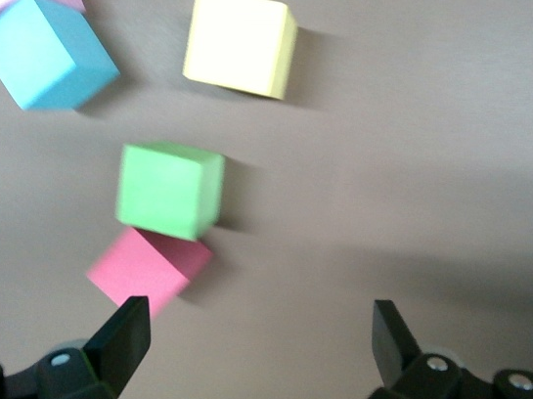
As the camera sees it, on which side, right or left, is the crimson block at (146, 269) free to be touched without a sideways swipe also catching the yellow block at (239, 42)?
Left

For the green block at (170, 189) to stay on its side of the gripper but get farther away, must it move right or left in the camera's view?
Left

In the camera image, which side of the green block at (170, 189), left or right, is the one nearer the gripper?
Right

If a horizontal line swept down the image from its top edge, which would it touch first, the green block at (170, 189) or the yellow block at (239, 42)?
The yellow block

Tap the yellow block at (239, 42) on its left side, camera view. Does the yellow block at (239, 42) end up closer or farther, relative to the crimson block at (146, 269)?
Farther

Turn the image a quarter turn counterclockwise. Which of the yellow block at (239, 42) or the crimson block at (146, 269) would then be further left?
The yellow block

